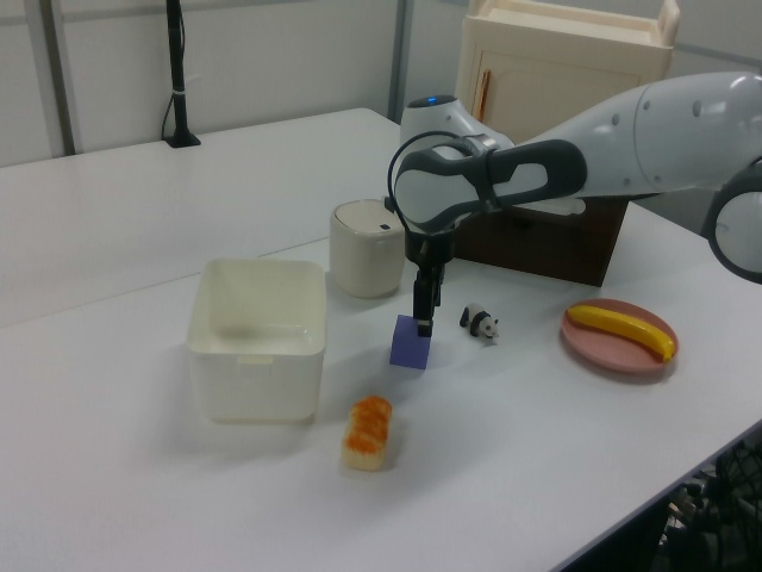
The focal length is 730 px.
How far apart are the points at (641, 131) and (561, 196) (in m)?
0.105
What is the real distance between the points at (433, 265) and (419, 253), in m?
0.027
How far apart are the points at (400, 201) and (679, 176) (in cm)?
32.2
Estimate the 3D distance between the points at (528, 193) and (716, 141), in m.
0.192
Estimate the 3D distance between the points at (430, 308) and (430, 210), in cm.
21.9
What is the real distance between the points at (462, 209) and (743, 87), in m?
0.311
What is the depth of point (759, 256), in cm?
59.1
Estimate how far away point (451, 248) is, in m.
1.049
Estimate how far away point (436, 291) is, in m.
1.070
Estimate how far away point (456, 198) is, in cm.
83.3
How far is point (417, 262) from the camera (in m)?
1.052
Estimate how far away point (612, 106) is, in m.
0.731
